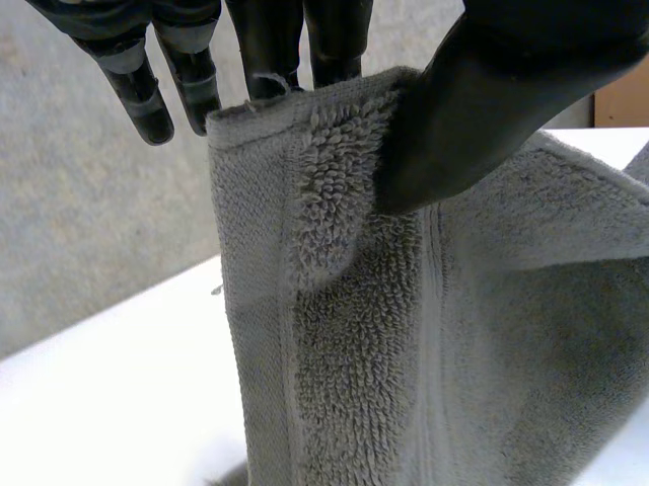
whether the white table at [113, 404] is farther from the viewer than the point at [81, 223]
nope

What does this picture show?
A black robotic hand is holding a piece of terry fabric above a smooth, flat surface.

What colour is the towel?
The towel is grey.

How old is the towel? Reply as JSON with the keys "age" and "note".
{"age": null, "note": "The towel's age can't be told from the photo."}

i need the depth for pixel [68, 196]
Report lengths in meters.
around 0.619 m

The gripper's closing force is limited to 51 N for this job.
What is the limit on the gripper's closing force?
The closing force is limited to 51 N.

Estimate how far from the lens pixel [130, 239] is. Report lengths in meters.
around 0.679 m

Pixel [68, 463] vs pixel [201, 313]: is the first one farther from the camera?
nope

